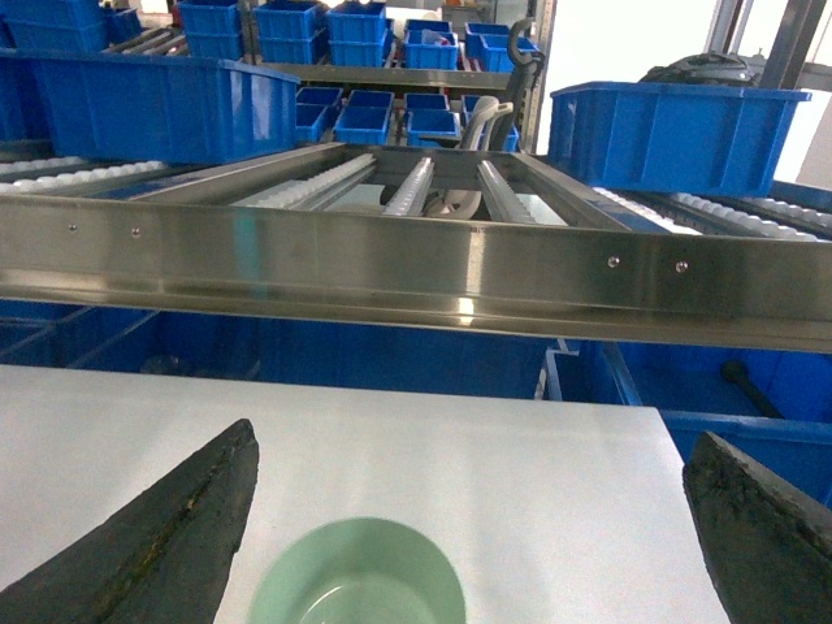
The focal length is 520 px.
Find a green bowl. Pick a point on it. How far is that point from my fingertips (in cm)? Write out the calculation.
Where the fingertips would meet: at (473, 439), depth ≈ 10.1 cm
Green bowl: at (358, 575), depth ≈ 35.0 cm
Forward = object depth - fingertip depth = 35.0 - 10.1 = 24.9 cm
Right of the fingertips ≈ -5.6 cm
Down from the fingertips ≈ 14.9 cm
Distance = √(forward² + right² + down²) = √(24.9² + (-5.6)² + 14.9²) = 29.6 cm
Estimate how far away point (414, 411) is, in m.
0.511
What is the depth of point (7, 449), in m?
0.445
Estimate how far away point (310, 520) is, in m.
0.393
